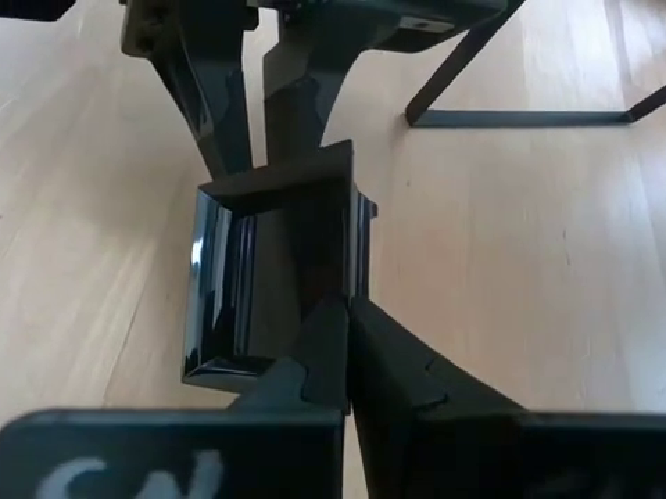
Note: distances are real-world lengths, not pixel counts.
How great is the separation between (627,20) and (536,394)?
0.36 metres

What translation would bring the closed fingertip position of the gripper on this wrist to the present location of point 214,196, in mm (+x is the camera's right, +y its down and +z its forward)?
(-39, -35, 30)

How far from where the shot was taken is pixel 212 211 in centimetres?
13.9

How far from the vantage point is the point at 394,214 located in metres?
0.23

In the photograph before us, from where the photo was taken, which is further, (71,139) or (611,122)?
(611,122)

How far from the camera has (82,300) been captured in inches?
5.98

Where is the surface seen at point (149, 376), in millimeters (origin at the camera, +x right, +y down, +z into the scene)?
(-64, 44, 152)

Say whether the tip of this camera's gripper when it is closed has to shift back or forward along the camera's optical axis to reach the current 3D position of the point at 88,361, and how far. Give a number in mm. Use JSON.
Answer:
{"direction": "forward", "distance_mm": 36}

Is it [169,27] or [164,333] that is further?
[164,333]

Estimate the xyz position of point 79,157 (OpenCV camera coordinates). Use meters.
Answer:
(-0.100, -0.036, 0.170)

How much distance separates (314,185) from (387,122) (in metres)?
0.14

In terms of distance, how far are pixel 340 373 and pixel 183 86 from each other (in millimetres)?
116

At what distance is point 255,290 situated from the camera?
0.13 meters

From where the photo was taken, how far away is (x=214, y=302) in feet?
0.44

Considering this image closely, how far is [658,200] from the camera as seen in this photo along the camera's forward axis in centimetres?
32.5

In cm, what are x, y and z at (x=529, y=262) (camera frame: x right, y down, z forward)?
(10.6, 0.7, 25.3)

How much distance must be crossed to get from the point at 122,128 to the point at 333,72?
9.3 centimetres

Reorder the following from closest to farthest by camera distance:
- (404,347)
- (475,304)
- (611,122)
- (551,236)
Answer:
(404,347) → (475,304) → (551,236) → (611,122)

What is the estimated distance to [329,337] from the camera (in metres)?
0.08

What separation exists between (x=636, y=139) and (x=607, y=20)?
0.12 metres

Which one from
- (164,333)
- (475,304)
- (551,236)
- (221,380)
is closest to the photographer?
(221,380)

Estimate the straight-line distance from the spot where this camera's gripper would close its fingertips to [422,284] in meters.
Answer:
0.12

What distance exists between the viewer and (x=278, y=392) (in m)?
0.06

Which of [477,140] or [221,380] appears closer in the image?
[221,380]

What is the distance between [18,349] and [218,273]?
0.07m

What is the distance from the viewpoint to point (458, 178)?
256 millimetres

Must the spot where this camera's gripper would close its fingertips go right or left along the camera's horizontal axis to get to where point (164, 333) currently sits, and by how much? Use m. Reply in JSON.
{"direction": "left", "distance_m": 0.063}
